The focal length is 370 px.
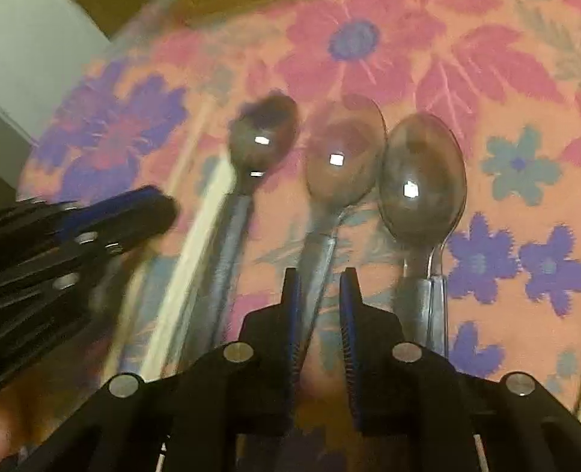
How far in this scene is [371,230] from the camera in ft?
0.47

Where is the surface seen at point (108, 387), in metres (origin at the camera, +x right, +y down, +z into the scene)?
(-0.040, 0.034, 0.069)

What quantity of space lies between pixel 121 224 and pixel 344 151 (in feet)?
0.34

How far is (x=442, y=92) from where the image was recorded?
0.501ft

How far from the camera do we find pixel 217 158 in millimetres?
187

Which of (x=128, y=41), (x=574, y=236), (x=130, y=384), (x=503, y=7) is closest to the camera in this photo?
(x=130, y=384)

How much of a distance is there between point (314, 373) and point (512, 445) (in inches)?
3.25

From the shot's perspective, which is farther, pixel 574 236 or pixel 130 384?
pixel 574 236

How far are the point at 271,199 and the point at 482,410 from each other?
123 mm

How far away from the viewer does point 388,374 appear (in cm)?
7.7

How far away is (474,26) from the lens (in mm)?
160

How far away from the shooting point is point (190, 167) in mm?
192

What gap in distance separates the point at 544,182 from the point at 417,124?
0.06 m

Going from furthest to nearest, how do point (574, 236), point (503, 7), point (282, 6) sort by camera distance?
point (282, 6) > point (503, 7) > point (574, 236)

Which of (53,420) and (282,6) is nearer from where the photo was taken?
(53,420)

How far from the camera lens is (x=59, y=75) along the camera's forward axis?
50.3 cm

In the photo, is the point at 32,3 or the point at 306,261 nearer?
the point at 306,261

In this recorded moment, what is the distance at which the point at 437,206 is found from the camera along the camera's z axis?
121 mm

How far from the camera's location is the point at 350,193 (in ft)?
0.47

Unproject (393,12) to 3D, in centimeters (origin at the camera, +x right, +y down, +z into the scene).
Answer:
(6.1, -13.3, 18.6)

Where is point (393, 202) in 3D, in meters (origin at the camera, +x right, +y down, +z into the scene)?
(0.037, -0.012, 0.128)

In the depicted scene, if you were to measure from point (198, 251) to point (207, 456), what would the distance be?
11.7 centimetres
